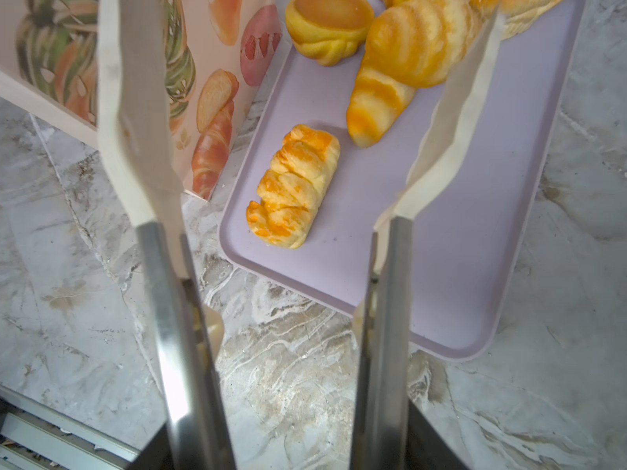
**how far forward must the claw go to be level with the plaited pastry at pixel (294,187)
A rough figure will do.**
161 millimeters.

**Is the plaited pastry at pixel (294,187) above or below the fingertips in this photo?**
In the photo, the plaited pastry at pixel (294,187) is above the fingertips.

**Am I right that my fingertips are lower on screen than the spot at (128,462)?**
No.

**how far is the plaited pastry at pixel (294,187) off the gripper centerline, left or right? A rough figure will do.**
Right by 1 millimeter.

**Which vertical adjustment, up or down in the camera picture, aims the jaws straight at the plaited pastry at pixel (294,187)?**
Up.

